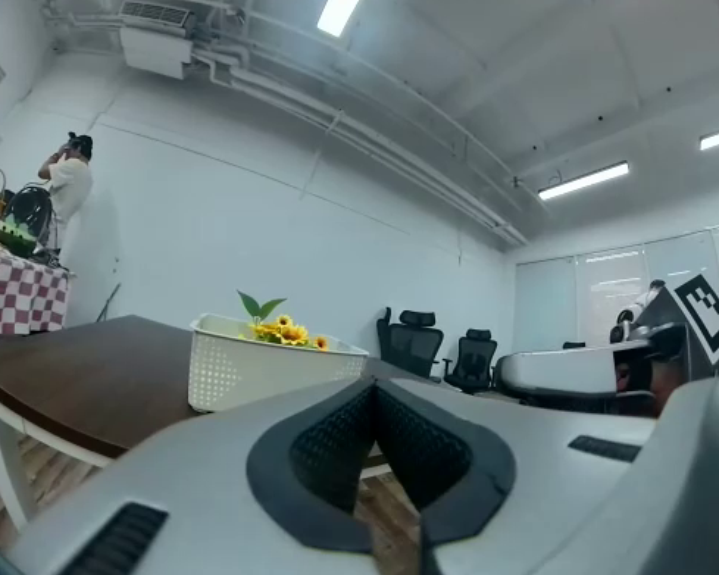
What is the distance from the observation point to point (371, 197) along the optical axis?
2.52m

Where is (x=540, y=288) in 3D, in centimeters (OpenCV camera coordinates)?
(296.0, 8.9, 300.1)

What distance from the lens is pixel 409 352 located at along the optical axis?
1.91 metres

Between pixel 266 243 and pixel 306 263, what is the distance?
42.6 centimetres

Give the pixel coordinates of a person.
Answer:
(63,187)

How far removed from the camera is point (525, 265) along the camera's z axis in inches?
129.62

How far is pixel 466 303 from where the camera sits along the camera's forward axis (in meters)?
3.11

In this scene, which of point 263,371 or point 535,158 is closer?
point 263,371

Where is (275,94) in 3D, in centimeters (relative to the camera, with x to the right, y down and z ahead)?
(-83.2, -177.9, 158.7)

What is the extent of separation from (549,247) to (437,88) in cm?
305.0

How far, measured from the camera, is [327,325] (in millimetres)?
2212

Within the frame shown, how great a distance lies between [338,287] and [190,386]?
1.99 metres

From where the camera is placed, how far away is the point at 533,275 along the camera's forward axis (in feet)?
10.34

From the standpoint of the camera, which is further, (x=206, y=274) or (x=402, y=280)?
(x=402, y=280)

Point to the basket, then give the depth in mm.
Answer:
[253, 363], 353 mm

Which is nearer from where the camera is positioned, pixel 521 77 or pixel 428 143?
pixel 521 77

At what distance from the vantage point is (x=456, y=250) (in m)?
3.11

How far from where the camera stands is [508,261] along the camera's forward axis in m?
3.62

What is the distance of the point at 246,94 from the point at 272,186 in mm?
1234
